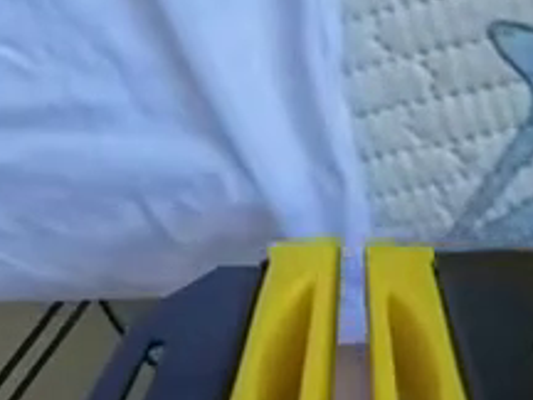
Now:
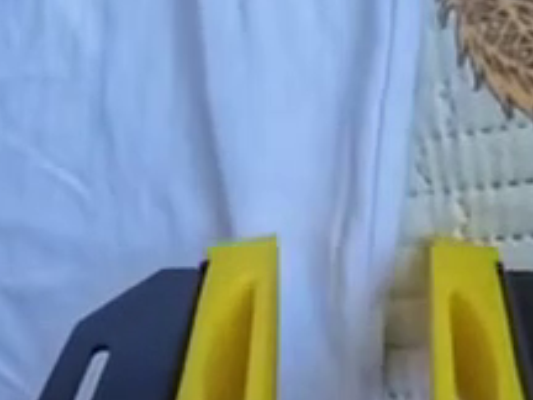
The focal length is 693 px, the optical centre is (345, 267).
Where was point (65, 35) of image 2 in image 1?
out of view
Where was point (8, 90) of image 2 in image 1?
out of view
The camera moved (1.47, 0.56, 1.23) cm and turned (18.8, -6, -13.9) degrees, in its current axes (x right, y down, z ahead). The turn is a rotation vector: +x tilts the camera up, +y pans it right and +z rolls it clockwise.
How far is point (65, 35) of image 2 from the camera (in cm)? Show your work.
In image 1: out of view, so can't triangulate
Depth ~ 22.6 cm
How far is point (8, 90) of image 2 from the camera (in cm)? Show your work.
In image 1: out of view, so can't triangulate
Depth ~ 24.2 cm
